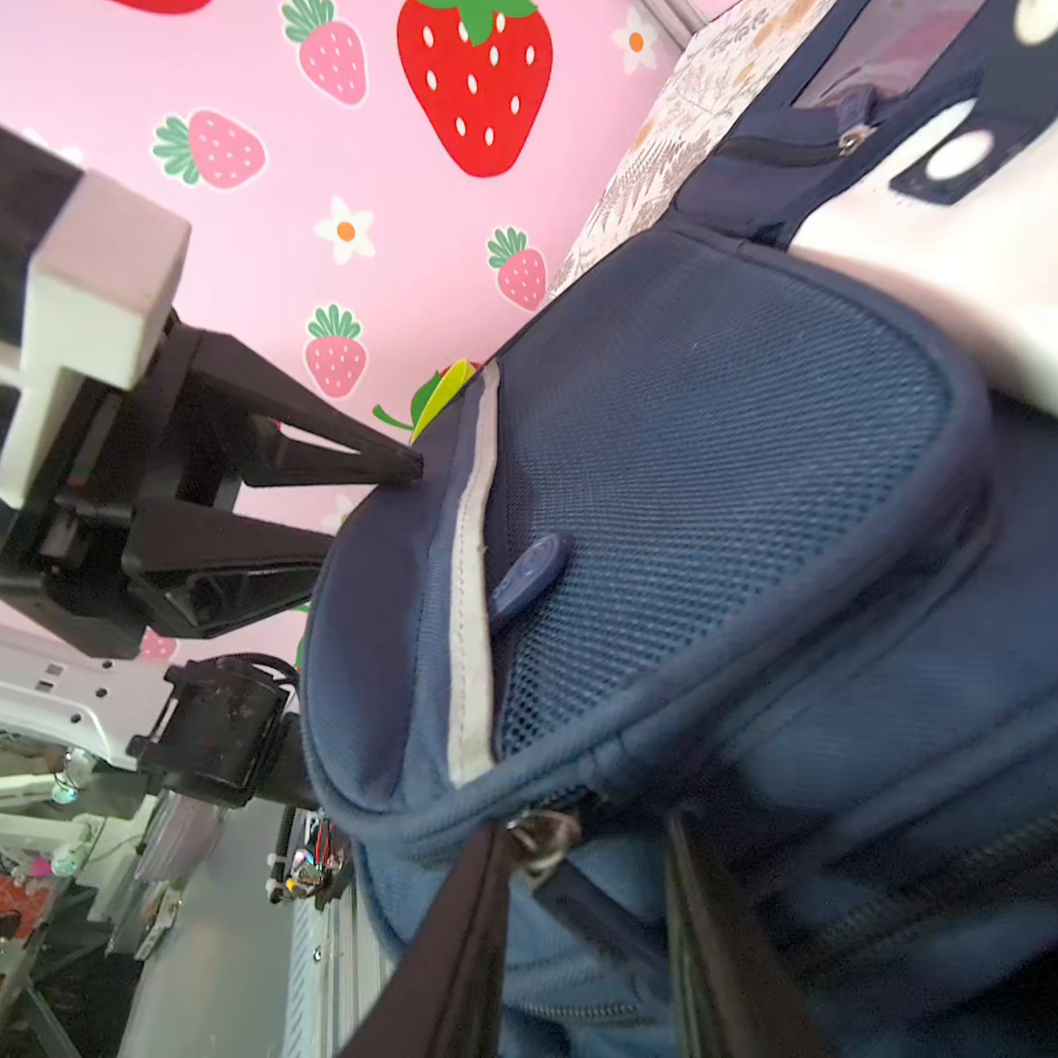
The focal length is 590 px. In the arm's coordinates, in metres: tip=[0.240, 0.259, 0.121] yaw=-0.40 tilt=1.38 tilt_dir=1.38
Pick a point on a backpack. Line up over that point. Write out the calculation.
Backpack: pixel (876, 637)
Going straight down, the gripper lands at: (581, 853)
Error right in the image ~ 0.052 m
Error up in the image ~ 0.016 m
Image right, in the arm's axes = (cos(yaw), sin(yaw)) = (cos(-0.40), sin(-0.40)) = (0.921, -0.389)
Image up, in the arm's axes = (-sin(yaw), cos(yaw)) = (0.389, 0.921)
Move = error right * image right + error up * image up = 0.052 * (0.921, -0.389) + 0.016 * (0.389, 0.921) = (0.054, -0.005) m
Target = tip + move = (0.240, 0.259) + (0.054, -0.005) = (0.294, 0.254) m
Distance to move = sqrt(0.054**2 + (-0.005)**2) = 0.054 m
Lined up to begin with (within 0.02 m)? 0.054 >= 0.02, so no
